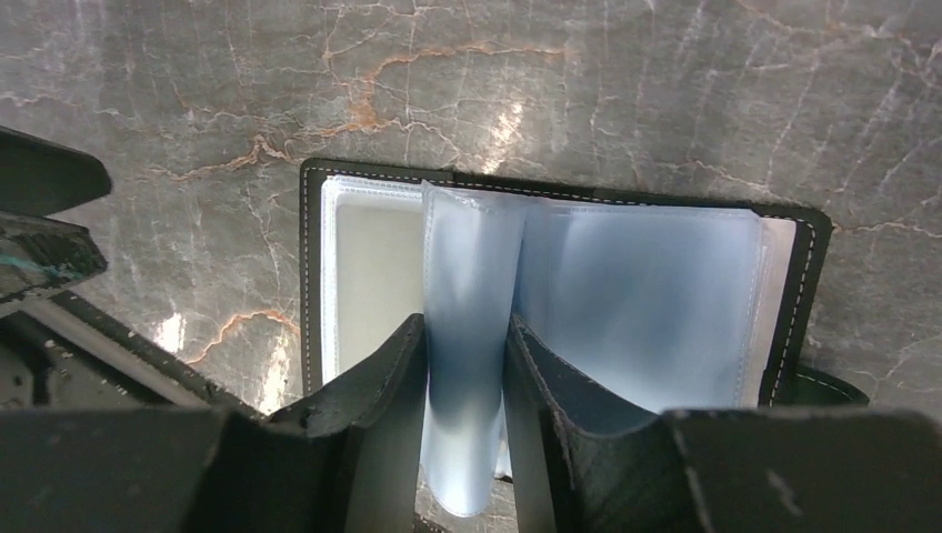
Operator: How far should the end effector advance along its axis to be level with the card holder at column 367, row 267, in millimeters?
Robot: Approximately 27 millimeters.
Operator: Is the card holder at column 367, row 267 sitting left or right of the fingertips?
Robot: Left.
